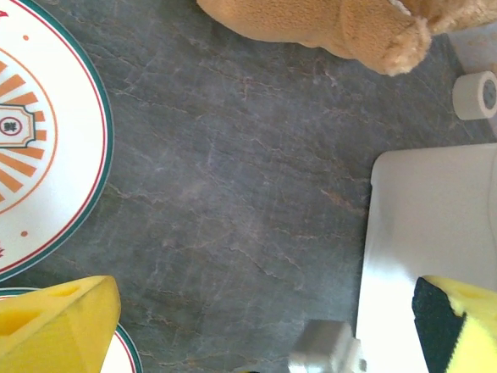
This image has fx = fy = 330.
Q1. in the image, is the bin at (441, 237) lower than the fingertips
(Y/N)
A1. N

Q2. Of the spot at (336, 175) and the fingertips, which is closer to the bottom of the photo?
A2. the fingertips

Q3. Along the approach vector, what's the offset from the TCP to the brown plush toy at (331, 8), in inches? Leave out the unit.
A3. 7.7

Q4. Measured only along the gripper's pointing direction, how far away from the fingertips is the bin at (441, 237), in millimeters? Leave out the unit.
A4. 182

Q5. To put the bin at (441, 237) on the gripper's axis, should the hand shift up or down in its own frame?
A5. down

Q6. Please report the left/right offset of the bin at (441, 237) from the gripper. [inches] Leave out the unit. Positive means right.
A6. +6.5

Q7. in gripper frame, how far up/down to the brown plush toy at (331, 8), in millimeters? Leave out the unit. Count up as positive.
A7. +73

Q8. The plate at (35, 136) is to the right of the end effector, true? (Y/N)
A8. N

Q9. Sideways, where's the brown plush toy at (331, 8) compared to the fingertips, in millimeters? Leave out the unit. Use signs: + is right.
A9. +48

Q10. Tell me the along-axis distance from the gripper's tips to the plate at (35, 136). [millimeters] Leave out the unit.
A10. 125

